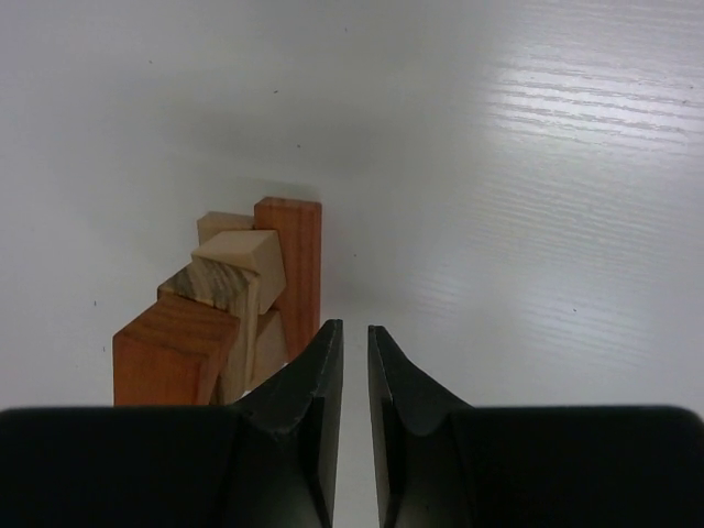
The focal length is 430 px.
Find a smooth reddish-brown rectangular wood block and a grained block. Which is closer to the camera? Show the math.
Smooth reddish-brown rectangular wood block: pixel (297, 219), depth ≈ 20.3 cm
Grained block: pixel (169, 354), depth ≈ 13.6 cm
Compare the depths: 13.6 < 20.3
Answer: grained block
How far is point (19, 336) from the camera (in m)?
0.295
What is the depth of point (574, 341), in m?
0.215
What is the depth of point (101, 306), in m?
0.268
